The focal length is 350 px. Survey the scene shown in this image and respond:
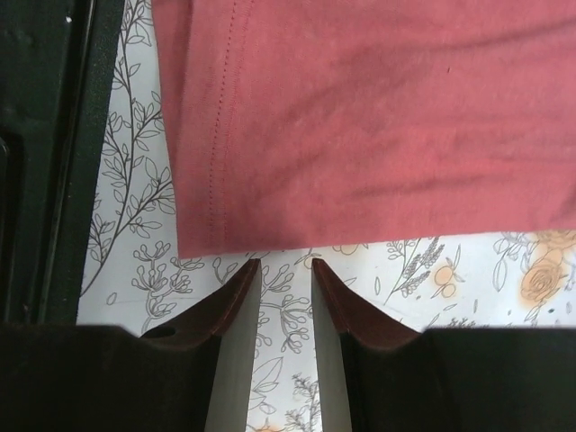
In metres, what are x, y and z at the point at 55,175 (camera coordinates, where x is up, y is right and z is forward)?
(0.018, -0.091, 0.137)

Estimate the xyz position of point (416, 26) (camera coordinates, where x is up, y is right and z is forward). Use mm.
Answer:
(80, 53, 144)

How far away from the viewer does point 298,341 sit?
0.187 m

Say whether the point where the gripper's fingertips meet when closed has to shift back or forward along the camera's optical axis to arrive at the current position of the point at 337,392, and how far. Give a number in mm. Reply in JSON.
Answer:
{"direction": "back", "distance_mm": 81}

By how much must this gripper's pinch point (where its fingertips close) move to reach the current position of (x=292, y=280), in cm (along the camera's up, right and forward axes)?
(-1.0, 0.4, 2.4)

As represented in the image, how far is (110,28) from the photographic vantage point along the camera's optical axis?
125 millimetres

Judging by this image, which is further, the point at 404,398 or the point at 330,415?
the point at 330,415

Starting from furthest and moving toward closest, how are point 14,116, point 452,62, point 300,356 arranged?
point 300,356 > point 452,62 > point 14,116

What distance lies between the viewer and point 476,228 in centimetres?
18.4

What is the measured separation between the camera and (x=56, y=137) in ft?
0.436

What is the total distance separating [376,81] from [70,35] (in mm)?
117

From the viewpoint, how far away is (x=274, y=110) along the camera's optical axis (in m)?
0.144

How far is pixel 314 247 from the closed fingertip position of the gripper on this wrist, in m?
0.025

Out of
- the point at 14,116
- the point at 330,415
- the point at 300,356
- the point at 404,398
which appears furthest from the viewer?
the point at 300,356

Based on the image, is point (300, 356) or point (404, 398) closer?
point (404, 398)

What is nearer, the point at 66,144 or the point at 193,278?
the point at 66,144

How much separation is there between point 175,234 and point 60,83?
7.1 cm

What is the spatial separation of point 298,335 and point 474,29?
16.3cm

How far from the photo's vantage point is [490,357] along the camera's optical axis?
0.032 m

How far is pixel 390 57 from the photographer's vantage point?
146 millimetres

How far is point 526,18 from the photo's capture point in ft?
0.484

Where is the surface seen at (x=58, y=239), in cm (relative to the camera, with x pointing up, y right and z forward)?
(-0.8, -9.6, 14.6)

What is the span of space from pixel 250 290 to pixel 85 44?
0.347ft

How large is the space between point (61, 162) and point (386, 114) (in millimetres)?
134

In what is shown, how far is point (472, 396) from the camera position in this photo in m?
0.030

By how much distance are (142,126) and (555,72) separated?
0.603ft

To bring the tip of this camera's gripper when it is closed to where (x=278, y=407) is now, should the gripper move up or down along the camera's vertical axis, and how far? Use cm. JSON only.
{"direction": "down", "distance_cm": 8.7}
